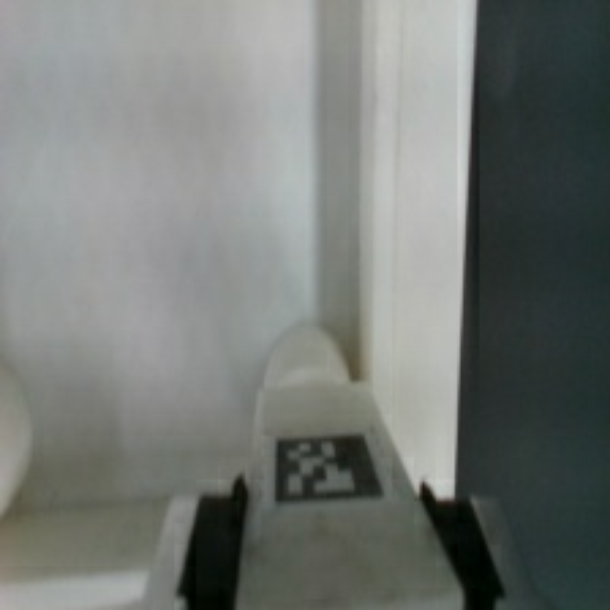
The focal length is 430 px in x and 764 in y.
what depth is the point at (44, 53) at
Report lengths in inches. Answer: 5.4
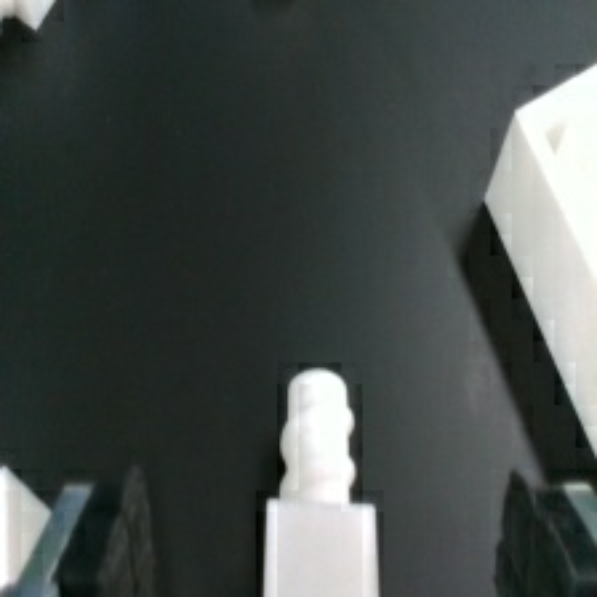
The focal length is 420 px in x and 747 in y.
what depth is the point at (177, 169) at
Report lengths in inches. Answer: 7.5
